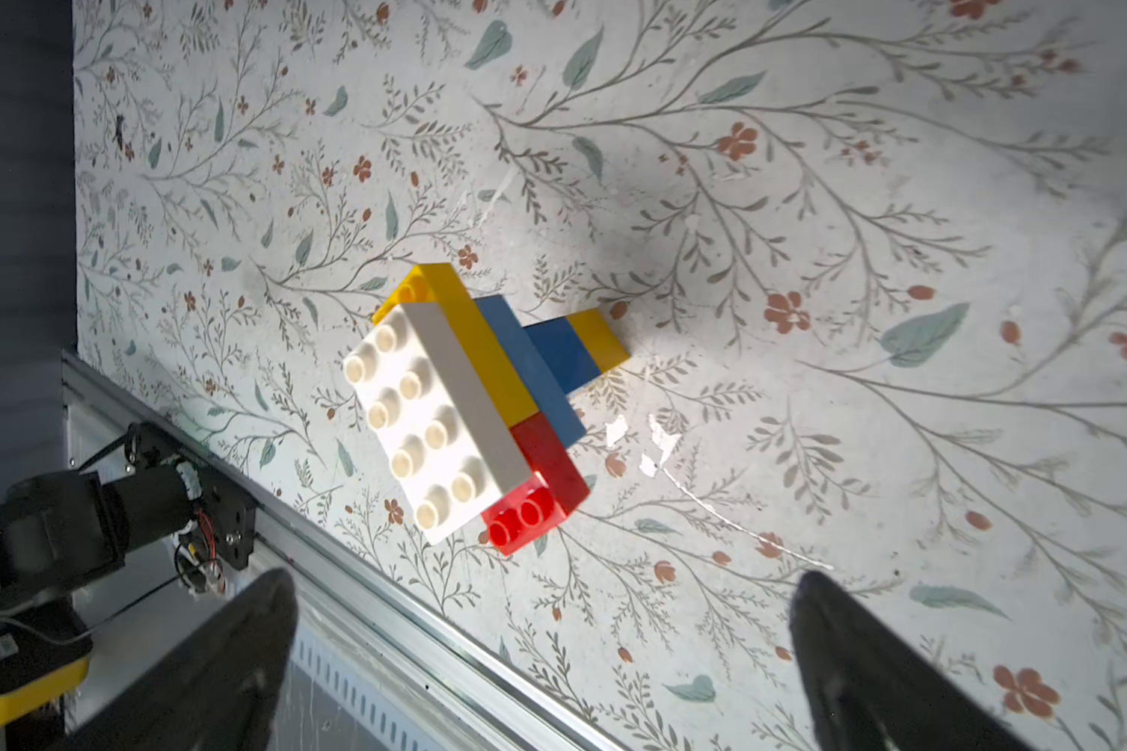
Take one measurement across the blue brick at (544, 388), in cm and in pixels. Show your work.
Physical size ≈ 6.1 cm
Opposite edges: (489, 296), (576, 440)
Size in the image = √((576 − 489)² + (440 − 296)²) = 168 px
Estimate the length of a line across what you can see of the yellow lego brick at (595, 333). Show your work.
Physical size ≈ 3.1 cm
Opposite edges: (581, 311), (616, 366)
Size in the image = √((616 − 581)² + (366 − 311)²) = 65 px
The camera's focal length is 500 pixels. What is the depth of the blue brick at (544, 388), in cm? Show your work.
Depth = focal length × physical size ÷ size in the image = 500 × 6.1 ÷ 168 = 18.2 cm
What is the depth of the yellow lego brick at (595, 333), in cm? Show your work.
Depth = focal length × physical size ÷ size in the image = 500 × 3.1 ÷ 65 = 23.8 cm
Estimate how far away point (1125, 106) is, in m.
0.171
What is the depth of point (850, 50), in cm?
20.6
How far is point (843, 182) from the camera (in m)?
0.212
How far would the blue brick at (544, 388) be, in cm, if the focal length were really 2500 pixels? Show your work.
Depth = focal length × physical size ÷ size in the image = 2500 × 6.1 ÷ 168 = 90.8 cm
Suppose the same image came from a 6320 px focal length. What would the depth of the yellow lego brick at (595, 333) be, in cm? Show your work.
Depth = focal length × physical size ÷ size in the image = 6320 × 3.1 ÷ 65 = 301.4 cm
